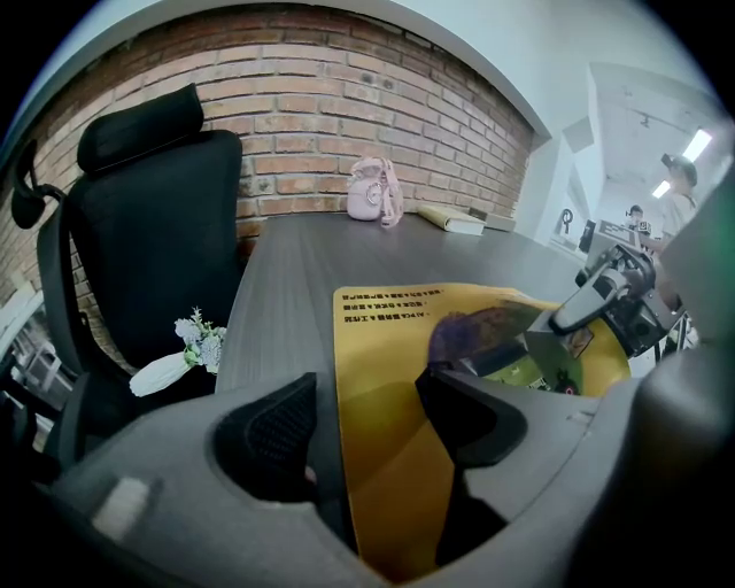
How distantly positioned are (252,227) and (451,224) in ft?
1.984

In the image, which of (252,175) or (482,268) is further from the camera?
(252,175)

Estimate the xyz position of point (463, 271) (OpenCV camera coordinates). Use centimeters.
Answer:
(15.4, -3.1, 26.6)

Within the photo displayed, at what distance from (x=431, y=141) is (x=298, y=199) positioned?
52.1 cm

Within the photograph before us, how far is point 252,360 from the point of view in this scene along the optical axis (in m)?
0.112

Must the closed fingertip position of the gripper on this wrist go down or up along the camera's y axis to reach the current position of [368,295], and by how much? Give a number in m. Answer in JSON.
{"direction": "up", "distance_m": 0.048}

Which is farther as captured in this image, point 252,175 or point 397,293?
point 252,175

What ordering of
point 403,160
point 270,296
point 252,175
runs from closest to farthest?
point 270,296 < point 252,175 < point 403,160

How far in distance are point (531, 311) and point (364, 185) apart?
0.438 m

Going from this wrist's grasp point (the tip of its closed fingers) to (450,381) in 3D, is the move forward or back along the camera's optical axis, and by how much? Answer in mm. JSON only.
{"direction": "back", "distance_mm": 40}

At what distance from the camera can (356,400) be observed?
100 millimetres

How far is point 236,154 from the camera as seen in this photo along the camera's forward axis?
0.285 m

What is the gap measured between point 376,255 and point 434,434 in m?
0.246

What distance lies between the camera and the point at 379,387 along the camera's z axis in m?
0.108

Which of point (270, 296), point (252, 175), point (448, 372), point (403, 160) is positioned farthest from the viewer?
point (403, 160)

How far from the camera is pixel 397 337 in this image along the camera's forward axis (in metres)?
0.145

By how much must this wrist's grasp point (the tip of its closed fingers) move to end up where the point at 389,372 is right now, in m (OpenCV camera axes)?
(0.006, 0.006, 0.008)

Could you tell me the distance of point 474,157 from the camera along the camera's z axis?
23.66 inches

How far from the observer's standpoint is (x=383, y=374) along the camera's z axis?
0.380ft

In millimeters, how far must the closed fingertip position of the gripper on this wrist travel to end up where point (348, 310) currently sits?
73

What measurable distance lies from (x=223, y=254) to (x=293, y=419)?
441 mm

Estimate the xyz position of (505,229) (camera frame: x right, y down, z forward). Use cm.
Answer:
(66.2, -30.1, 69.5)

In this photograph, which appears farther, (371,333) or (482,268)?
(482,268)

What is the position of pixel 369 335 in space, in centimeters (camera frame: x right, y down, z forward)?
(-0.1, 3.9, 14.4)

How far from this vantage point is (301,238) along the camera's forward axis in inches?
12.57

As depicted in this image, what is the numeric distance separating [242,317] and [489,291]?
307mm

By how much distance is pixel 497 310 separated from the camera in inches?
7.36
